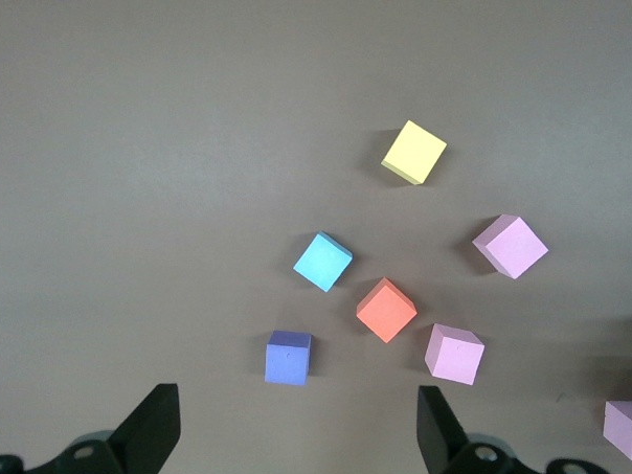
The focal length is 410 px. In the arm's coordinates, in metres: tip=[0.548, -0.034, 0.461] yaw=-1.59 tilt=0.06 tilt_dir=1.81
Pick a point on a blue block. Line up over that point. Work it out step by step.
Blue block: at (325, 258)
Spot straight below the gripper: (333, 269)
Offset right in the picture ≈ -0.010 m
Offset up in the picture ≈ 0.016 m
Picture right, in the arm's axes = (cos(yaw), sin(yaw)) = (cos(-1.59), sin(-1.59)) = (-0.019, -1.000)
Picture up, in the arm's axes = (-sin(yaw), cos(yaw)) = (1.000, -0.019)
Move = offset right × picture right + offset up × picture up = -0.010 × (-0.019, -1.000) + 0.016 × (1.000, -0.019) = (0.016, 0.010) m
Goal = tip + move = (0.548, -0.034) + (0.016, 0.010) = (0.564, -0.024) m
Length of the move = √(0.016² + 0.010²) = 0.019 m
Lined up before moving (within 0.02 m)? 0.019 < 0.02, so yes
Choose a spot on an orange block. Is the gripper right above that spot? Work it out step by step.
Orange block: at (386, 311)
Spot straight below the gripper: (333, 269)
Offset right in the picture ≈ 0.073 m
Offset up in the picture ≈ -0.060 m
Picture right, in the arm's axes = (cos(yaw), sin(yaw)) = (cos(-1.59), sin(-1.59)) = (-0.019, -1.000)
Picture up, in the arm's axes = (-sin(yaw), cos(yaw)) = (1.000, -0.019)
Move = offset right × picture right + offset up × picture up = 0.073 × (-0.019, -1.000) + (-0.060) × (1.000, -0.019) = (-0.061, -0.072) m
Goal = tip + move = (0.548, -0.034) + (-0.061, -0.072) = (0.487, -0.106) m
Length of the move = √((-0.061)² + (-0.072)²) = 0.094 m
Lined up (within 0.02 m)? 0.094 ≥ 0.02, so no
